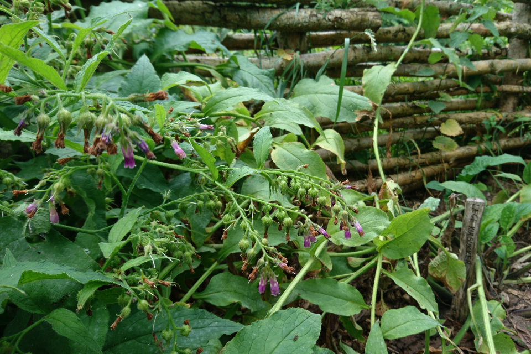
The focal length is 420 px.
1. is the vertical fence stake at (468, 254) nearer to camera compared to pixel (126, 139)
No
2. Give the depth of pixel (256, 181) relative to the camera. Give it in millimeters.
764 mm
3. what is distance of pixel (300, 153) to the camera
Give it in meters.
0.791 m
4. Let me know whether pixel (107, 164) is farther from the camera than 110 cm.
No
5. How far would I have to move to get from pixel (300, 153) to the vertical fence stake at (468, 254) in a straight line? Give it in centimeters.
40.2 cm
